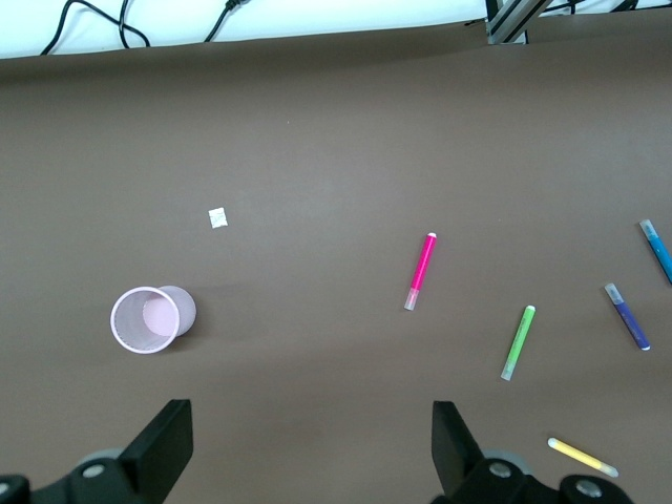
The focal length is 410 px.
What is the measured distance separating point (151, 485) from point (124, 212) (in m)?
0.602

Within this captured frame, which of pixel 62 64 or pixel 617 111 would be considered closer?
pixel 62 64

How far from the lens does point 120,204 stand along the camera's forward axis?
2.073 ft

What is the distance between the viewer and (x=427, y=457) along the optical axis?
67.1cm

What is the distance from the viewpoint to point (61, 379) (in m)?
0.623

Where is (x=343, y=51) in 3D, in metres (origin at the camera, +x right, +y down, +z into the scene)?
(0.007, -0.335, 0.663)

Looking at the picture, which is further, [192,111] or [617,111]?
[617,111]

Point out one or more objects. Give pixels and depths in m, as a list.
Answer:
- table [312, 441]: 0.655 m
- small paper scrap [217, 217]: 0.644 m

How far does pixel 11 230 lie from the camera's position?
61.8 centimetres

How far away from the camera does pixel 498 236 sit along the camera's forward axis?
684mm

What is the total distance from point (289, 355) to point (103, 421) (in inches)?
11.98

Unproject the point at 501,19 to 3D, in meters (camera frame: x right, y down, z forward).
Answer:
(0.260, -0.381, 0.648)

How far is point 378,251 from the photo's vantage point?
66.6 cm

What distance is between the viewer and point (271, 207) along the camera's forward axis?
652 millimetres

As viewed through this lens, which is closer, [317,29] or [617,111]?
[317,29]

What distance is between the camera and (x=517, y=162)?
68.7 centimetres

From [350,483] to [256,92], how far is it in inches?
25.62

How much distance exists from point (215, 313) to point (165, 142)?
0.281m
